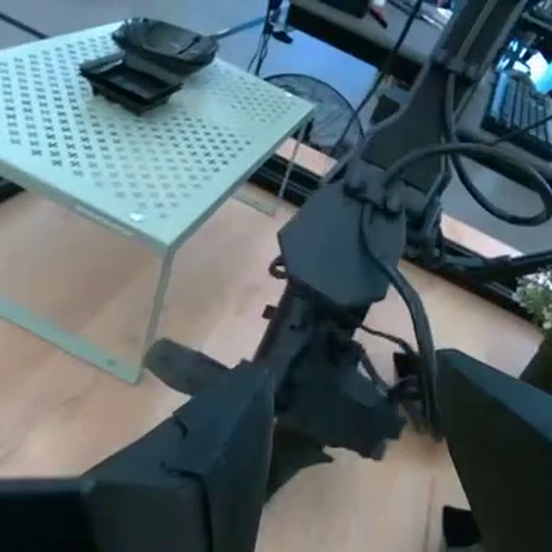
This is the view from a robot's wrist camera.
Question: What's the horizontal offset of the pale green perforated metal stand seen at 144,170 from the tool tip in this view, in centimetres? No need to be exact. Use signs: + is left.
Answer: +12

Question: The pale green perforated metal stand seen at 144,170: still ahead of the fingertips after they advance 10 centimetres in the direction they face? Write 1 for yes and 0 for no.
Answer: 1

